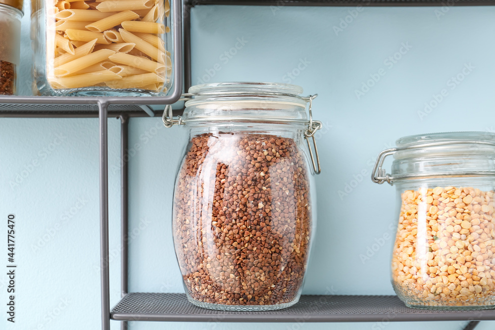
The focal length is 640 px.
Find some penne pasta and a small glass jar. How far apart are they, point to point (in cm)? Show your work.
Penne pasta: at (84, 79), depth ≈ 48.0 cm
Small glass jar: at (245, 195), depth ≈ 48.6 cm
Gap across the image ≈ 14.8 cm
Depth gap = 48.6 - 48.0 = 0.6 cm
Straight-line distance = √(gap across the image² + depth gap²) = √(14.8² + 0.6²) = 14.8 cm
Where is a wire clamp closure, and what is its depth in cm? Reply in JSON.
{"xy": [311, 134], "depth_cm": 53.5}
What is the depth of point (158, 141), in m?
0.599
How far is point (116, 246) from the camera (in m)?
0.593
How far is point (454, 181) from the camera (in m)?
0.513
